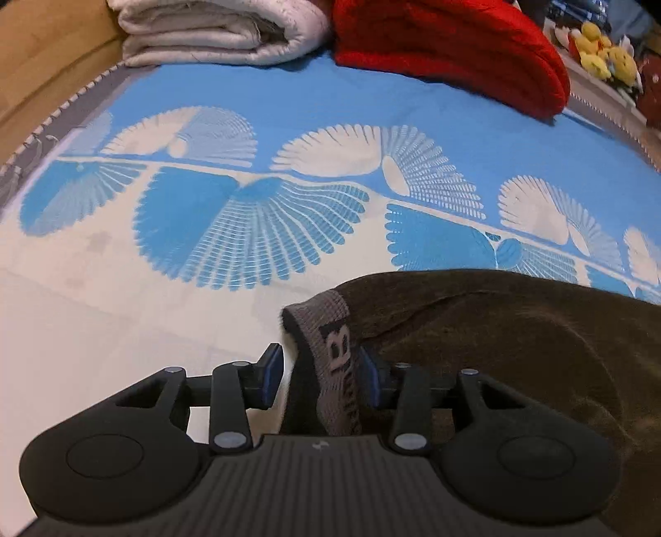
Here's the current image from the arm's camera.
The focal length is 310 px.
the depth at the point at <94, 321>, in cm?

22.8cm

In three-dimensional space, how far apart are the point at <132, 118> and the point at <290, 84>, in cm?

29.1cm

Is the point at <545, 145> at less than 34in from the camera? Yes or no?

yes

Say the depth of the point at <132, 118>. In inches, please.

16.2in

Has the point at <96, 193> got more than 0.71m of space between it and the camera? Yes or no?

no

